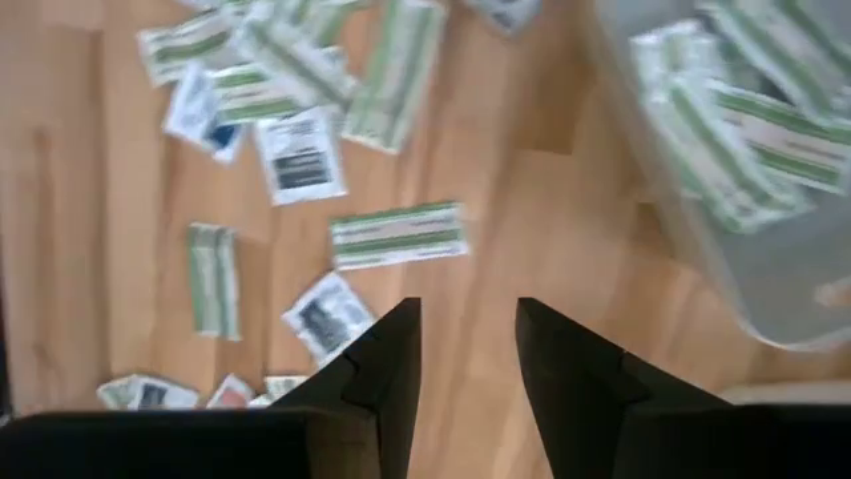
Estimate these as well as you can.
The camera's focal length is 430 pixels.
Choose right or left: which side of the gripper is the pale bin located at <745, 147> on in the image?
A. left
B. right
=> B. right
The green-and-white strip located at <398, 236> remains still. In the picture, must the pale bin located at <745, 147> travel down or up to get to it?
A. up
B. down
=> B. down
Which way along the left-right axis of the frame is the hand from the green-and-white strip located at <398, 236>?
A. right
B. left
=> A. right
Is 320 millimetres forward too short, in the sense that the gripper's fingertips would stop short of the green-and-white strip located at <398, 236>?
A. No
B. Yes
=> A. No
